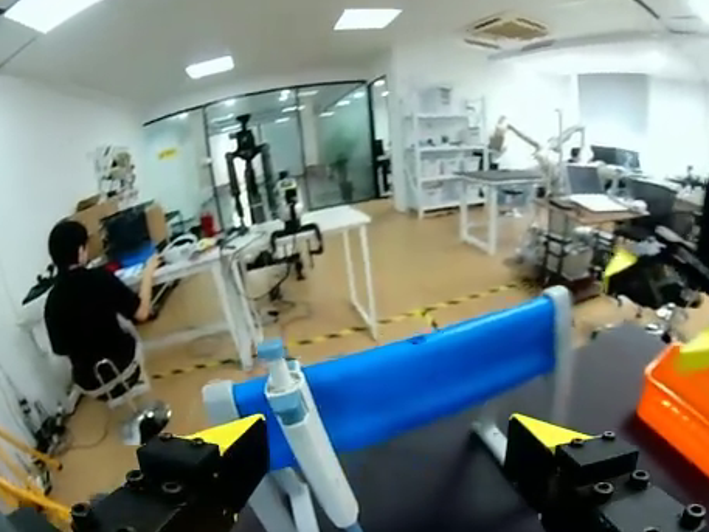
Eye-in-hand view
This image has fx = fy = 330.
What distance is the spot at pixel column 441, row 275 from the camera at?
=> 2.719 meters, roughly.
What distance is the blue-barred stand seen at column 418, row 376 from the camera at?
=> 0.218 meters, roughly.
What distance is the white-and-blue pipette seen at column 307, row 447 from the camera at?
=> 0.170 meters, roughly.
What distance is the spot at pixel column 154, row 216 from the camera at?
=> 2.878 meters, roughly.
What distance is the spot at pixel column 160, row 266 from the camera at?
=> 1.542 meters, roughly.
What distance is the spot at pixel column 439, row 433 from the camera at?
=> 0.429 meters, roughly.
